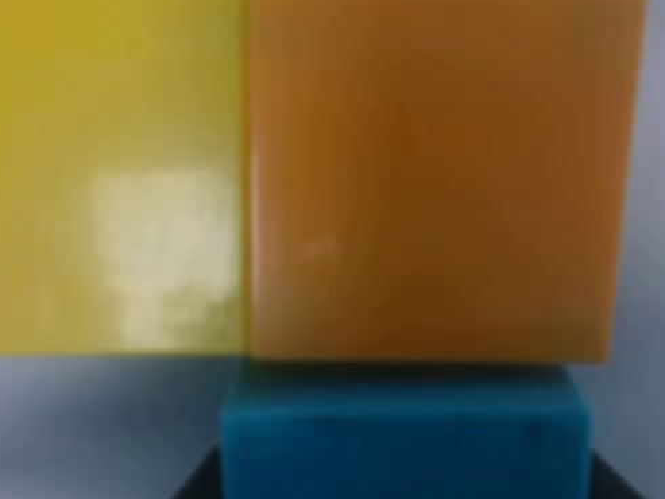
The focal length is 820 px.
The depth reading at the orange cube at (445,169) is 0.092 m.
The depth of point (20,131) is 0.097 m.
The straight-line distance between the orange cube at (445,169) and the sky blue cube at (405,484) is 0.036 m.
